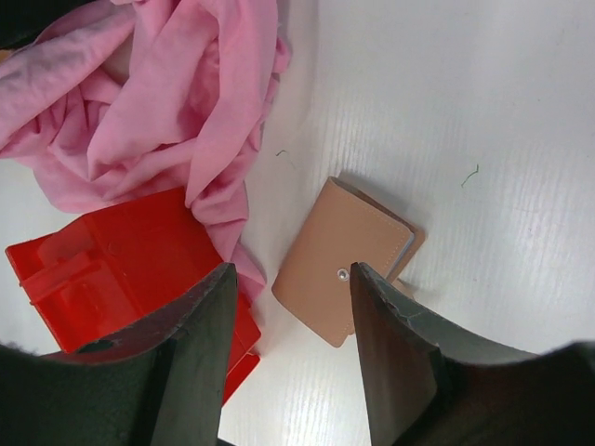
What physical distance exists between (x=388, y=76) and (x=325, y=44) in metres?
0.049

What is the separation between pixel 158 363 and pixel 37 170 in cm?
40.3

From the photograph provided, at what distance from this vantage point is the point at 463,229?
0.272 meters

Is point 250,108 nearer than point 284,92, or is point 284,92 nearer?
point 250,108

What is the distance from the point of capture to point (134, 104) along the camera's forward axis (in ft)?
0.889

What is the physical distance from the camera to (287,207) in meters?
0.320

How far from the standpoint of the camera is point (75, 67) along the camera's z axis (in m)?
0.303

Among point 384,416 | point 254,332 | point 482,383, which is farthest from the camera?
point 254,332

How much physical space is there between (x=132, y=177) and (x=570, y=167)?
29.6 centimetres

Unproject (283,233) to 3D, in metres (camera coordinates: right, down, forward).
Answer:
(-0.012, 0.009, 0.328)

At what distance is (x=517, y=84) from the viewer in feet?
0.783

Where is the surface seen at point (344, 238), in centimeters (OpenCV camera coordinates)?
(3.2, 1.1, 27.7)

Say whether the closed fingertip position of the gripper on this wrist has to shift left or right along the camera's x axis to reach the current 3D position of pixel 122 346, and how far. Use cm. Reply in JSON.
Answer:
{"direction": "left", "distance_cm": 3.0}

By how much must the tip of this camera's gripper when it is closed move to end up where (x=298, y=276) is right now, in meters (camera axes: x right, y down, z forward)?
(0.003, 0.023, 0.151)

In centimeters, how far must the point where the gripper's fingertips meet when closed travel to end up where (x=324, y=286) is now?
14.5

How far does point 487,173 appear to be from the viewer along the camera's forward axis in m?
0.257

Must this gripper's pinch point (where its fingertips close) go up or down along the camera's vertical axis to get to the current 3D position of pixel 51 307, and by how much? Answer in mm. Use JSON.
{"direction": "down", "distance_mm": 40}

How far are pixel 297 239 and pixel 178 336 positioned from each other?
0.733 ft

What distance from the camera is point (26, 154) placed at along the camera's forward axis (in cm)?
33.2

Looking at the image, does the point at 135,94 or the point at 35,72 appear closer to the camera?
the point at 135,94

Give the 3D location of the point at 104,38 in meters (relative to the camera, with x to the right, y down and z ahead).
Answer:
(-0.146, -0.140, 0.302)

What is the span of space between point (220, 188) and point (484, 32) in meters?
0.201

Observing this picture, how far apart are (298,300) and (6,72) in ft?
0.951

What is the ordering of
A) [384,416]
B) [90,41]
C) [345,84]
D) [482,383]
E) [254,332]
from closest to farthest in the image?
[482,383] → [384,416] → [345,84] → [90,41] → [254,332]

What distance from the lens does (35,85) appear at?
30.1 centimetres

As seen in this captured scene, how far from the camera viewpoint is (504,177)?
25.4 cm

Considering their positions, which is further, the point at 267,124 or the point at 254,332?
the point at 254,332
